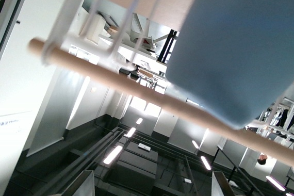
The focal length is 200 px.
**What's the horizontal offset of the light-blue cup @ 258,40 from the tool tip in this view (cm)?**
6.0 centimetres right, roughly.

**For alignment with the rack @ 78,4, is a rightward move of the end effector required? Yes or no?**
no

